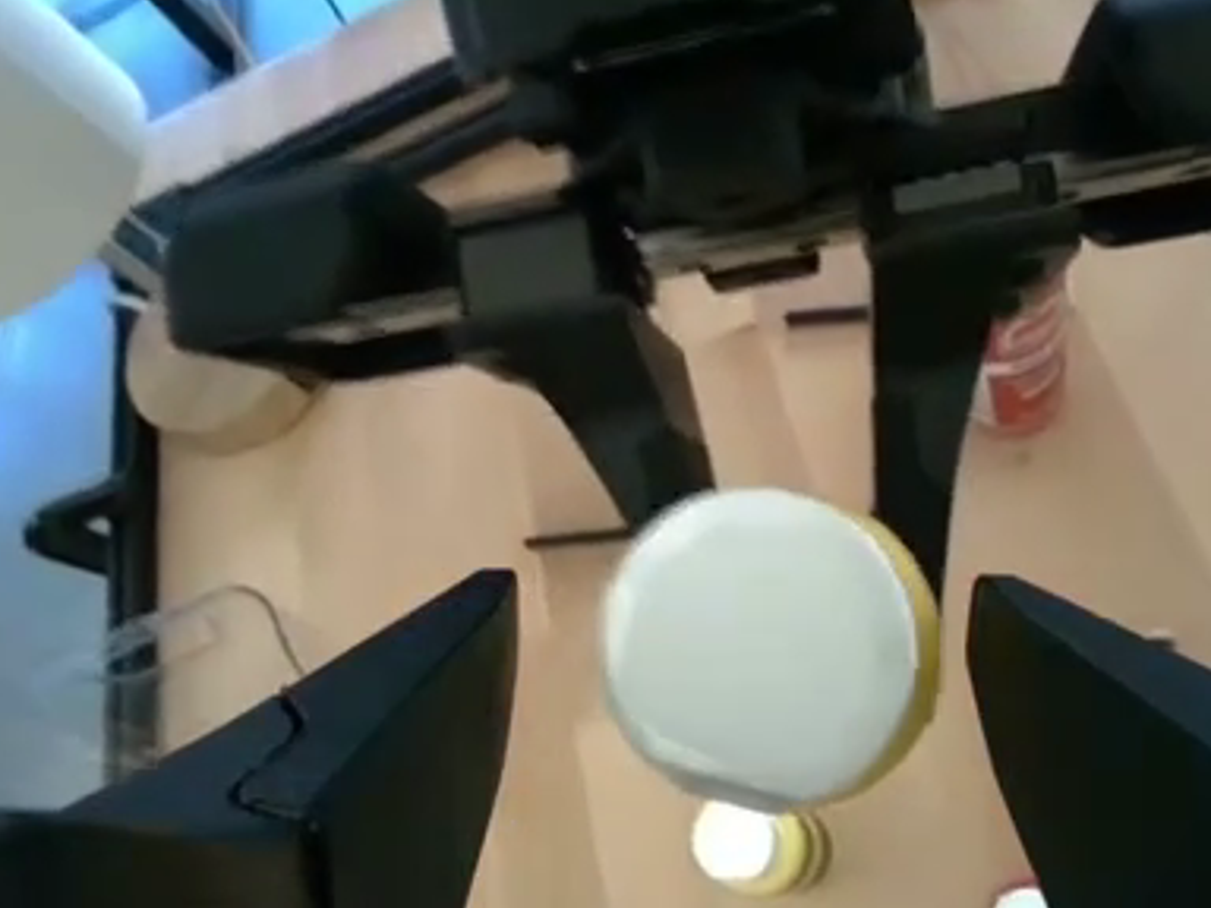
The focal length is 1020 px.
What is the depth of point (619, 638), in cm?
8.5
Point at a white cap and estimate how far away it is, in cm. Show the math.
Location: (767, 616)
Endpoints: (603, 649), (935, 649)
Size in pixels = 935 - 603 = 332 px
Actual size: about 2.7 cm
Distance = focal length * actual size / size in pixels = 1020 * 2.7 / 332 = 8.3 cm
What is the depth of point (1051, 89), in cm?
15.9
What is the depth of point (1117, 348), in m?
0.452
